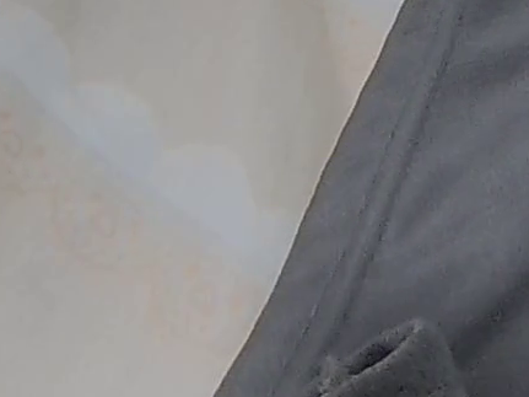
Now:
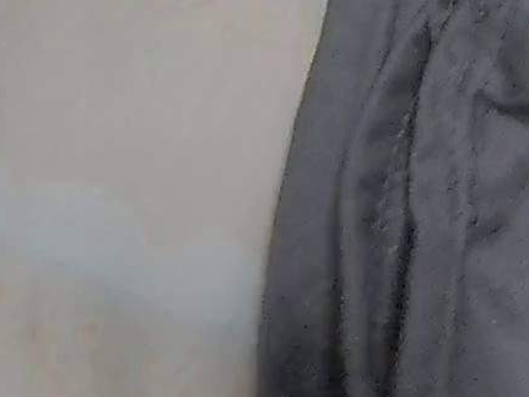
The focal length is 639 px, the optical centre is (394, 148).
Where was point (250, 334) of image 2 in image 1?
out of view
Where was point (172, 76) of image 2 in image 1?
[88, 349]
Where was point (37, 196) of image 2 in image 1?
out of view
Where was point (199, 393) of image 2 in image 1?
out of view
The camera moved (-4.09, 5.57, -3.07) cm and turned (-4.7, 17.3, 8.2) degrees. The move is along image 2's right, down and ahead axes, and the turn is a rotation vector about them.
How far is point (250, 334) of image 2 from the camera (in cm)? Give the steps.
Same point in image 1: out of view, so can't triangulate
Depth: about 11.2 cm
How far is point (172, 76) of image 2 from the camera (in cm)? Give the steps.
Same point in image 1: (88, 349)
Lens distortion: too large to triangulate
Depth: about 12.7 cm
